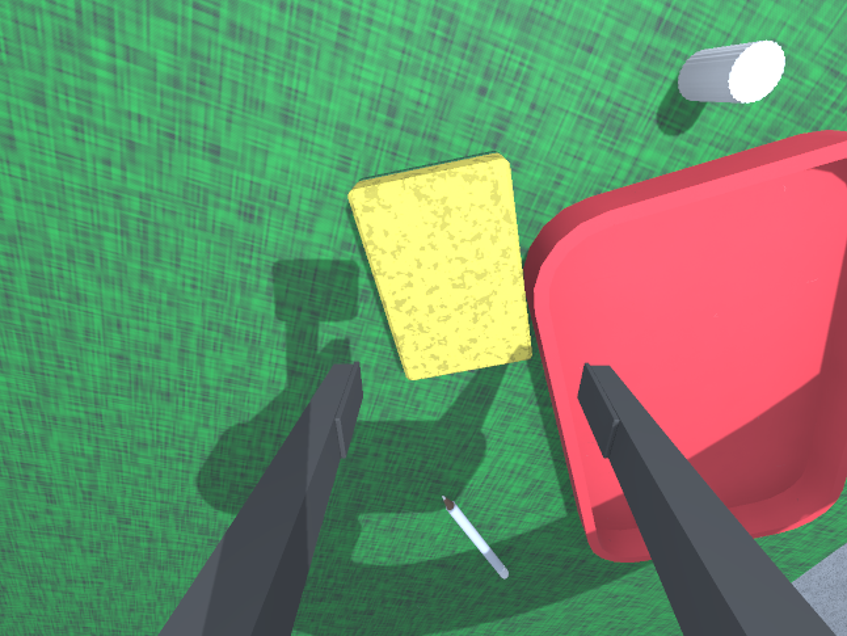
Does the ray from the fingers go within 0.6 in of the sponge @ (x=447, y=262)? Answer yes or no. no
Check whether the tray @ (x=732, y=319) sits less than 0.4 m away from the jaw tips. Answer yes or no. yes
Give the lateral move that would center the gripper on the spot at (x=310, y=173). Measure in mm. left by 71
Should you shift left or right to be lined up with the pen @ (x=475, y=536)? right
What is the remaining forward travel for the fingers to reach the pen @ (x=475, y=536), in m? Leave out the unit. 0.070
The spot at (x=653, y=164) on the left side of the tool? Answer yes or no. no
